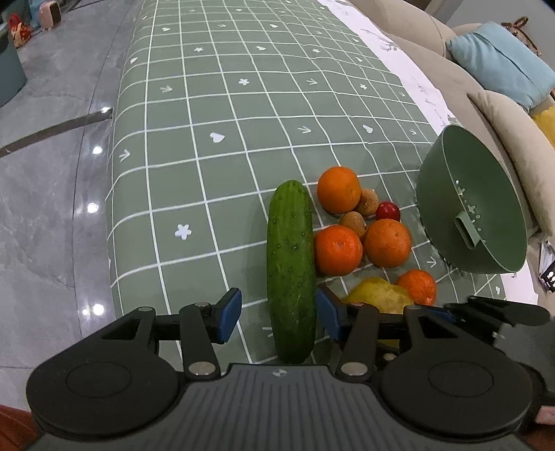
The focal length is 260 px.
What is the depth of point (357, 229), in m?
0.224
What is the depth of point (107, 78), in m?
0.728
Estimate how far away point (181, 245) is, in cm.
19.9
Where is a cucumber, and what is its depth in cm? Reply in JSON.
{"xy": [290, 249], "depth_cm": 18.8}
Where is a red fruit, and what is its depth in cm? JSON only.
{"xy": [388, 210], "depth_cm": 24.0}
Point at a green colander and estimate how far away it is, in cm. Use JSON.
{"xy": [461, 218], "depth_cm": 18.3}
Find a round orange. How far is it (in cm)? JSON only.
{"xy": [338, 248], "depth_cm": 19.9}
